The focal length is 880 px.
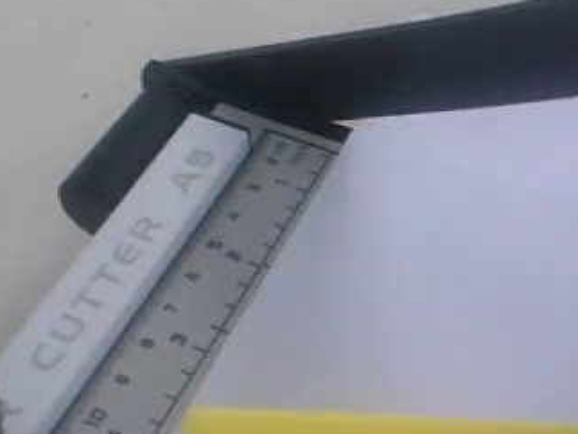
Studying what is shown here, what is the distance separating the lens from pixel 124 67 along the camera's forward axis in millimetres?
319

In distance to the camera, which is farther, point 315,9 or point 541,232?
point 315,9

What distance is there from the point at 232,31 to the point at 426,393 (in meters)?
0.18

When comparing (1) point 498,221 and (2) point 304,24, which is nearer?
(1) point 498,221

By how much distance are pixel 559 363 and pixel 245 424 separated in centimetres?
10.0

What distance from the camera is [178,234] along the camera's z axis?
8.30 inches

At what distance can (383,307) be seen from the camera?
0.668 ft

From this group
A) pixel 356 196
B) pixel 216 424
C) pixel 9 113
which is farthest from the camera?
pixel 9 113

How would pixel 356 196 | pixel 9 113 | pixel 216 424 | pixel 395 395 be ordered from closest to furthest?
pixel 216 424, pixel 395 395, pixel 356 196, pixel 9 113

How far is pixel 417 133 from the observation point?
0.781ft

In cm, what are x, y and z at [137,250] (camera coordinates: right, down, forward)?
(-3.5, 0.8, 20.7)

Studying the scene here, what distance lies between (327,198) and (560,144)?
0.07 metres

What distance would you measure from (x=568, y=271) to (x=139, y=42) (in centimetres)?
18.7

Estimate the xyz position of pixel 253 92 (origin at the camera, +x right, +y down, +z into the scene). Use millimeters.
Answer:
(-9, -34, 242)

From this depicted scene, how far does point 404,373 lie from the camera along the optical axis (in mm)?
193

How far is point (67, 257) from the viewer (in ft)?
0.88

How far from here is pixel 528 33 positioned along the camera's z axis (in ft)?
0.62

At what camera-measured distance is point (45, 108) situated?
0.31 m

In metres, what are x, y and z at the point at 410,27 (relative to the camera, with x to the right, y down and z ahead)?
(0.029, -0.045, 0.208)

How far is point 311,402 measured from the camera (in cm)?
19.0

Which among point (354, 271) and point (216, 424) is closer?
point (216, 424)

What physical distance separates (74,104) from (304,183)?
0.12m
